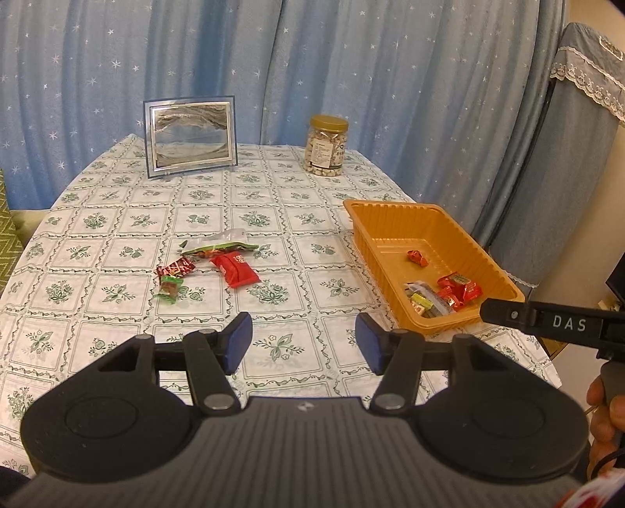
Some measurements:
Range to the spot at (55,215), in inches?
Looks like 16.5 in.

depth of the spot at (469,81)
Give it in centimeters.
Maybe 92.3 cm.

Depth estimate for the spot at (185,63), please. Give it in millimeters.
Somewhere near 697 mm.

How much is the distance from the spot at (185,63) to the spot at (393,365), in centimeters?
I'd say 93.5 cm.

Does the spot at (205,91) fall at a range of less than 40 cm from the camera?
nope

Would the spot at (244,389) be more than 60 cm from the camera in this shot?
nope

